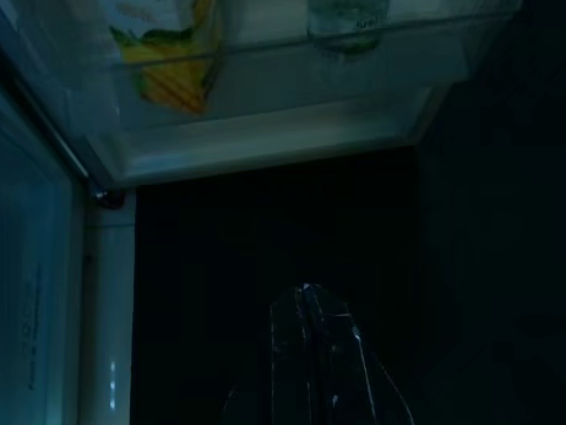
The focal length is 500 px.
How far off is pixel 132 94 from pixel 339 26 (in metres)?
0.19

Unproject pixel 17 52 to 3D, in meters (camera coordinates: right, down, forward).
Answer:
(-0.227, -0.137, 0.423)

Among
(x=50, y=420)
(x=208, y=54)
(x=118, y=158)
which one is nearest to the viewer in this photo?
(x=208, y=54)

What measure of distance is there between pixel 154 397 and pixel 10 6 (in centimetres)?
48.3

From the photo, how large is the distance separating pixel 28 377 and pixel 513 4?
0.60 m

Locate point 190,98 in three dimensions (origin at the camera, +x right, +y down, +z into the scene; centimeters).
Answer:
(-8.3, -10.1, 44.7)

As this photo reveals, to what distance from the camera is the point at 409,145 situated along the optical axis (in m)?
0.78

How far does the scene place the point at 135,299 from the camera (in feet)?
2.28

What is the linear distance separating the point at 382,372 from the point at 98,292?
0.69m

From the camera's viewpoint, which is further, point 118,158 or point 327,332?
point 118,158

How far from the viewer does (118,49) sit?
41.8 cm

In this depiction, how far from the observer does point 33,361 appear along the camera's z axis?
1.778 feet

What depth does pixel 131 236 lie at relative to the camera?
0.73 m

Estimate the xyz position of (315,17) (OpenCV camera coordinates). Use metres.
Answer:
(0.026, -0.160, 0.421)

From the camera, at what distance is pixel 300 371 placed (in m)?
0.07

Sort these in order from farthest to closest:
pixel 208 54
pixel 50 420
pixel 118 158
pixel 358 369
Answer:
pixel 118 158, pixel 50 420, pixel 208 54, pixel 358 369

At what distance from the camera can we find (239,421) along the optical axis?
0.07m

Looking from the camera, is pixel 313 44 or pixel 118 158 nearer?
pixel 313 44

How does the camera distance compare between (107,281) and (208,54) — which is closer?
(208,54)

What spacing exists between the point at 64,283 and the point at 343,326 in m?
0.62

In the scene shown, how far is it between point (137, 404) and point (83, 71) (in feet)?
1.41

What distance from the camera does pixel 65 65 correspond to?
0.43 metres

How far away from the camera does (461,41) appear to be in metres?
0.46
